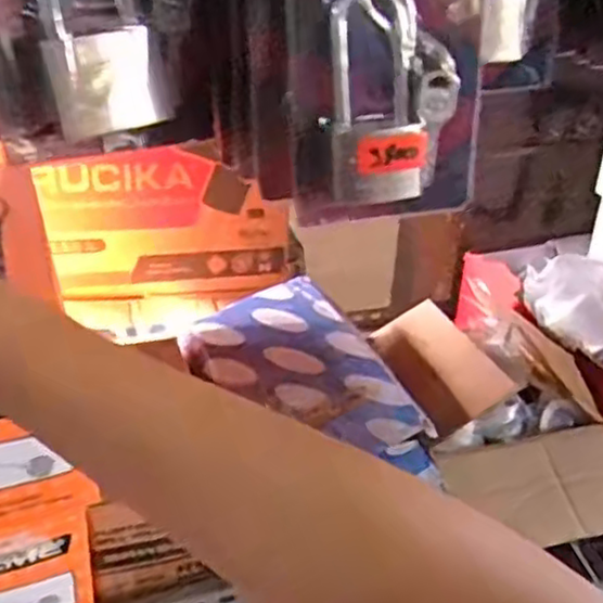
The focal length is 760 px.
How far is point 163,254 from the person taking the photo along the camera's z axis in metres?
1.04

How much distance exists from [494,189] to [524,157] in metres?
0.06

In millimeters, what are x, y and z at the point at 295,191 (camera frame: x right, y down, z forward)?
(-2, -48, 335)

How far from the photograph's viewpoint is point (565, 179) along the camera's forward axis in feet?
3.33

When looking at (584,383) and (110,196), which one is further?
(110,196)

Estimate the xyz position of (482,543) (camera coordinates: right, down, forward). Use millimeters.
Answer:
(62, 83, 254)

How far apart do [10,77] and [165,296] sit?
0.74 m

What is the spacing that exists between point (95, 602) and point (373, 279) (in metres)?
0.80

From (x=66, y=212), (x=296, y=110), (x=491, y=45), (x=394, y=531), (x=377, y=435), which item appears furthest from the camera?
(x=66, y=212)

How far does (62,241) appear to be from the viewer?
99.5cm

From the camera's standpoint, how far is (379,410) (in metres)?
0.66

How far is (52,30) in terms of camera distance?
0.31 m

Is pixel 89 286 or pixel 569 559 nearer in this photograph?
pixel 569 559

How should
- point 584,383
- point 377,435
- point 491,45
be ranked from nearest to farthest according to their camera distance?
point 491,45 → point 377,435 → point 584,383

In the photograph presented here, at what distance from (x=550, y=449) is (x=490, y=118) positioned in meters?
0.50

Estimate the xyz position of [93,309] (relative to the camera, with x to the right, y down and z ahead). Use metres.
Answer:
(-0.272, 0.011, 1.030)

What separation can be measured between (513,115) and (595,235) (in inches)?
7.79

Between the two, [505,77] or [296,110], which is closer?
[296,110]

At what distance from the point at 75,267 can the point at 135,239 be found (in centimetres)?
8.4

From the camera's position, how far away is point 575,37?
422 millimetres

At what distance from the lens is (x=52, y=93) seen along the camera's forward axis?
319 millimetres

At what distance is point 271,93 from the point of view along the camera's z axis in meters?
0.33

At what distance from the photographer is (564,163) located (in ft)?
3.31
